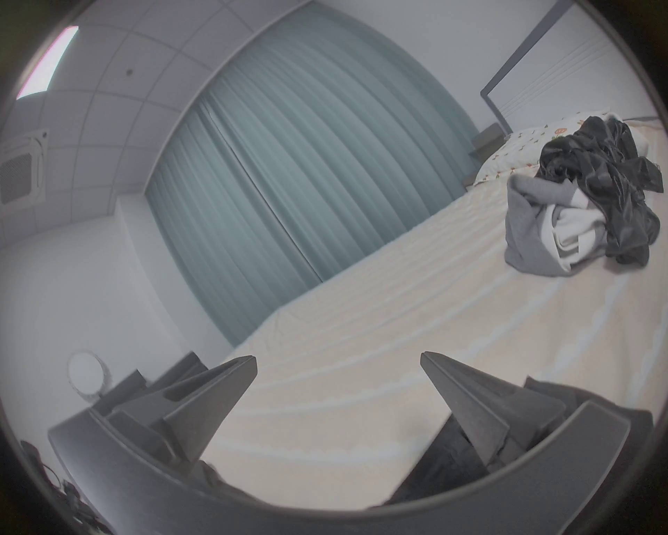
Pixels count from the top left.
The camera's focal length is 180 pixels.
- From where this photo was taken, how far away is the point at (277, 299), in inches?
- Around 65.2 inches.
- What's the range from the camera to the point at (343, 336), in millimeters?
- Around 368 millimeters.
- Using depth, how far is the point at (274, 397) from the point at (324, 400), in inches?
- Around 5.3 inches.
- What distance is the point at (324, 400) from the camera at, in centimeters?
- Around 21.9 centimeters.
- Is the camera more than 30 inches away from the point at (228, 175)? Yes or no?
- Yes.
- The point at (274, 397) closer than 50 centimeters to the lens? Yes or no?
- Yes.
